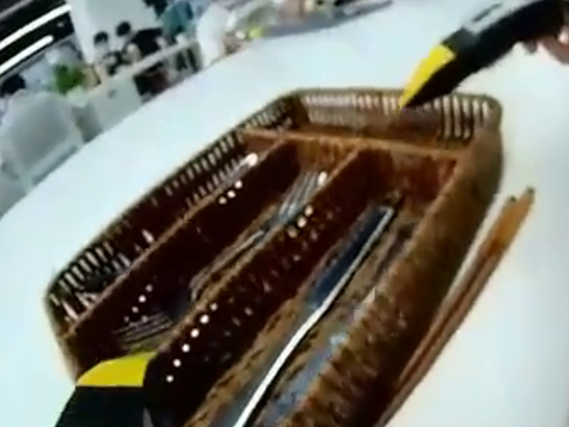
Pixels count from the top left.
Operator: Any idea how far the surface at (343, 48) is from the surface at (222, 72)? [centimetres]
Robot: 35.4 cm.
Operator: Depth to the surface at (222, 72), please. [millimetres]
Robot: 920 mm.
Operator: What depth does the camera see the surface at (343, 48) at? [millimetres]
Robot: 732 mm.
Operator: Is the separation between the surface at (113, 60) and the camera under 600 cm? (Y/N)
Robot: Y.
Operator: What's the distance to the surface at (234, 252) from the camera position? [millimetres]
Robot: 275 mm.
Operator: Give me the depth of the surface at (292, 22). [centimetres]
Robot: 115.3 cm.
